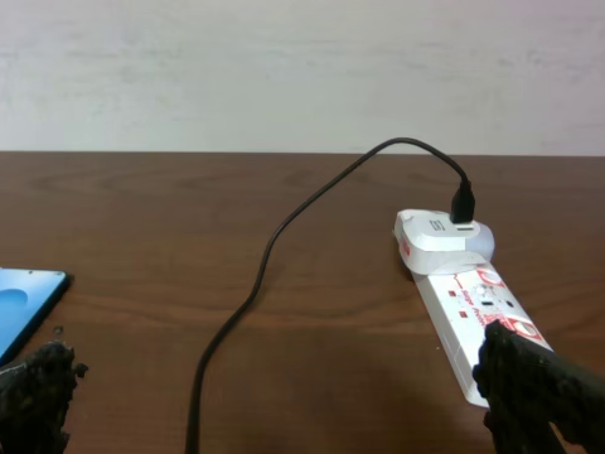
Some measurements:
camera to the point at (x=512, y=178) longer than camera to the point at (x=503, y=366)?
(A) No (B) Yes

B

closest to cam between the point at (x=230, y=192) and the point at (x=57, y=262)?
(A) the point at (x=57, y=262) (B) the point at (x=230, y=192)

A

Is the point at (x=213, y=37) less than 30 cm away from where the picture was taken?
(A) Yes (B) No

B

Please report the distance between the lens and the point at (x=189, y=91).
(A) 55.2 cm (B) 315.4 cm (C) 98.6 cm (D) 176.4 cm

A

What's the camera's distance to the point at (x=435, y=68)?
(A) 55.0 cm (B) 29.5 cm

A

how far away is the point at (x=230, y=192) from the point at (x=213, y=37)
(A) 9.4 cm (B) 2.0 cm (C) 4.3 cm (D) 20.6 cm

D

